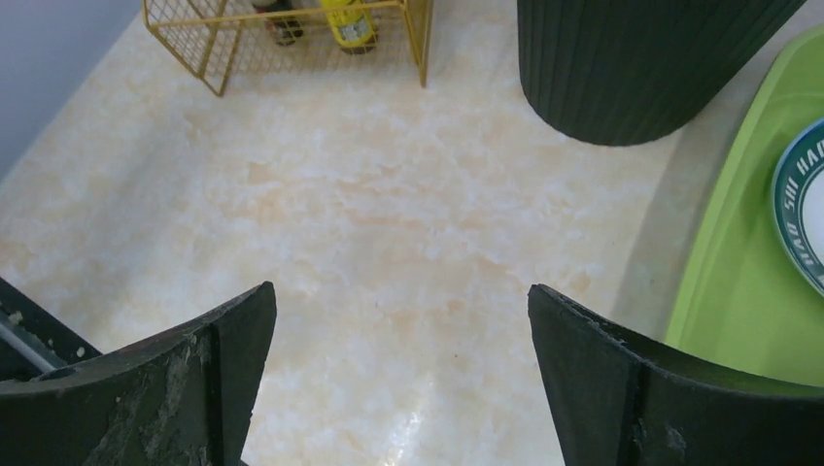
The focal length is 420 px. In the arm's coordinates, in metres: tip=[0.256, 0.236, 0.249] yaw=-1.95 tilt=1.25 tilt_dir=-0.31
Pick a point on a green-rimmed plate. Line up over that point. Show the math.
Green-rimmed plate: at (797, 179)
Spot straight below the gripper: (453, 357)
Error right in the picture ≈ 0.287 m
Error up in the picture ≈ 0.133 m
Picture right, in the arm's axes = (cos(yaw), sin(yaw)) = (cos(-1.95), sin(-1.95)) = (-0.370, -0.929)
Picture up, in the arm's axes = (-sin(yaw), cos(yaw)) = (0.929, -0.370)
Move = error right × picture right + error up × picture up = 0.287 × (-0.370, -0.929) + 0.133 × (0.929, -0.370) = (0.017, -0.316) m
Target = tip + move = (0.256, 0.236) + (0.017, -0.316) = (0.273, -0.080) m
Distance to move = √(0.017² + (-0.316)²) = 0.316 m
Lined up before moving (within 0.02 m)? 0.316 ≥ 0.02, so no
